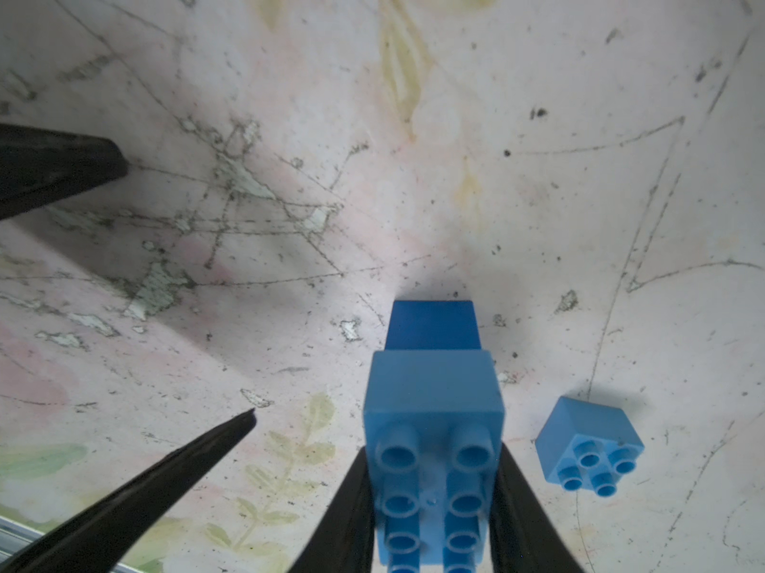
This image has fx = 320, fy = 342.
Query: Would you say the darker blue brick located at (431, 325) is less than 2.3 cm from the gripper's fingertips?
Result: No
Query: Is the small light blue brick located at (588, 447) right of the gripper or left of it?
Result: Right
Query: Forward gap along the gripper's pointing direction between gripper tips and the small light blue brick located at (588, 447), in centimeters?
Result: Roughly 3.0 cm
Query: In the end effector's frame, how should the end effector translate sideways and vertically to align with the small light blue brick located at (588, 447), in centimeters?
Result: Right by 6.7 cm, then down by 3.0 cm
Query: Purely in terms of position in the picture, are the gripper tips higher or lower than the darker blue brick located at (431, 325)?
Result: Lower
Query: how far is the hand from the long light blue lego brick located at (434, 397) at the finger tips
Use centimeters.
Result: Roughly 3.5 cm
